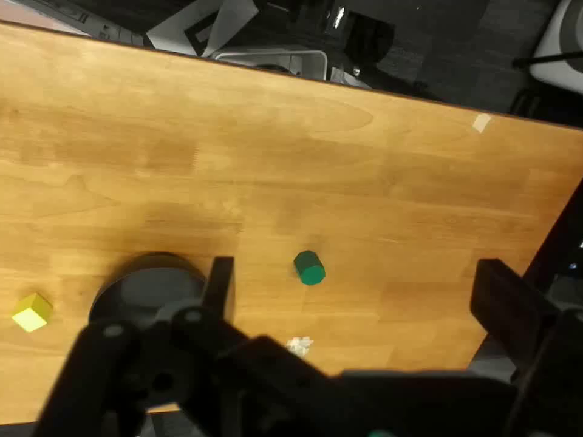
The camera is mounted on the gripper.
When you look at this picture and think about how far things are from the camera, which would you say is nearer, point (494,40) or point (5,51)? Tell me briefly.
Point (5,51), it seems.
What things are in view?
A wooden table, a green block, a yellow block, a dark round object and a black gripper are in view.
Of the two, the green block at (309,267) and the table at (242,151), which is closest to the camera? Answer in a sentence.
It looks like the table is nearer.
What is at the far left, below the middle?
It is a small yellow block.
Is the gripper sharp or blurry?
Blurry
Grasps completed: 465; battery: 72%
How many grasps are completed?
465 grasps
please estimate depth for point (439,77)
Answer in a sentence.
It's 1439 mm away.
